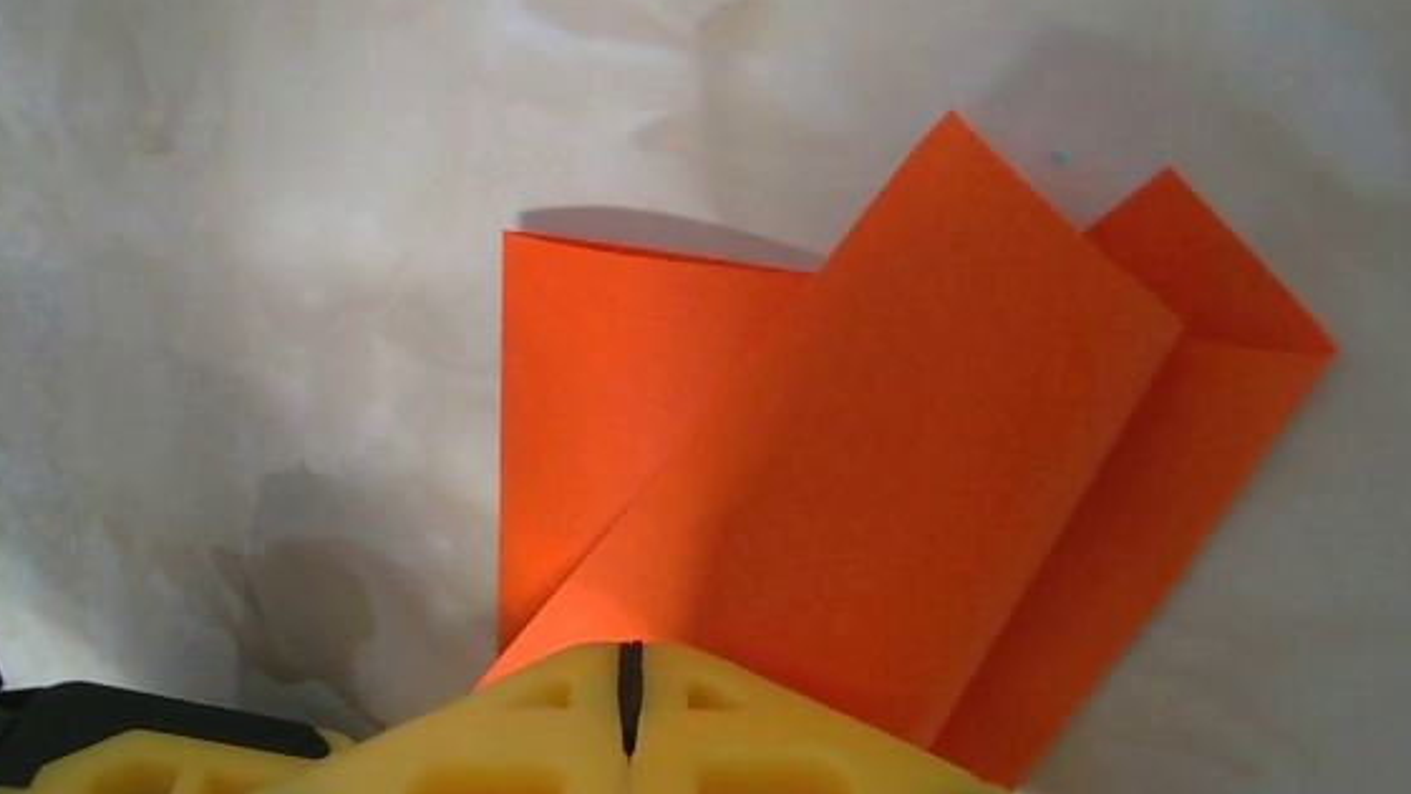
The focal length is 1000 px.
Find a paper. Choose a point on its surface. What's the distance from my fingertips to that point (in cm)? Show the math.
Where the fingertips would meet: at (634, 698), depth ≈ 9.3 cm
Paper: at (855, 477), depth ≈ 8.8 cm
Forward = object depth - fingertip depth = 8.8 - 9.3 = -0.5 cm
Right of the fingertips ≈ 2.0 cm
Down from the fingertips ≈ -2.2 cm
Total distance = sqrt(forward^2 + right^2 + down^2) = sqrt((-0.5)^2 + 2.0^2 + (-2.2)^2) = 3.0 cm
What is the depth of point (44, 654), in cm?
21.1
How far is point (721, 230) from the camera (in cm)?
9.9
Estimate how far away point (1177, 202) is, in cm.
7.5
